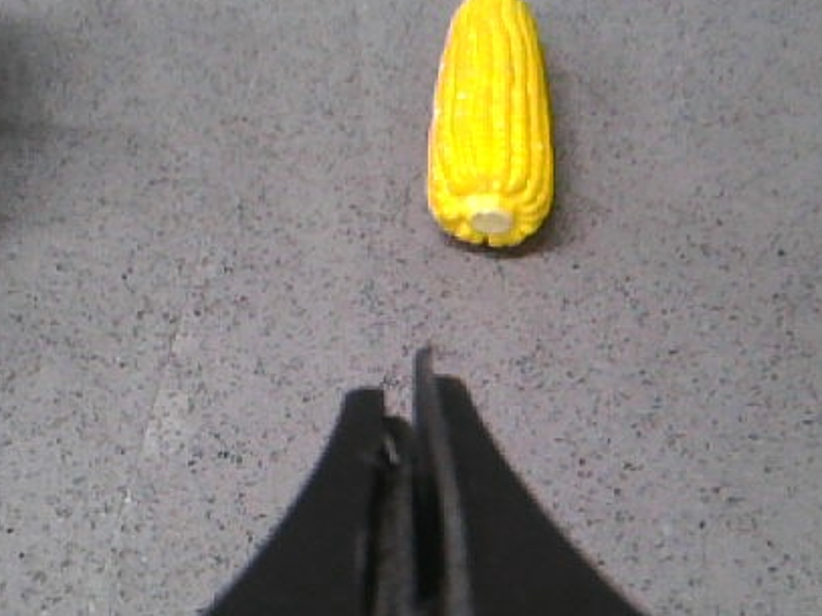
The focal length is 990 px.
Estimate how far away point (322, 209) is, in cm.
43.2
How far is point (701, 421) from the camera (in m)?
0.347
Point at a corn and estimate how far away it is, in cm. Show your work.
Location: (487, 140)
Opposite edges: (433, 112), (548, 112)
Apparent size = 548 - 433 = 115 px
Actual size ≈ 4.8 cm
Distance = focal length × actual size / apparent size = 990 × 4.8 / 115 = 41.3 cm
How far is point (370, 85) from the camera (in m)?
0.498
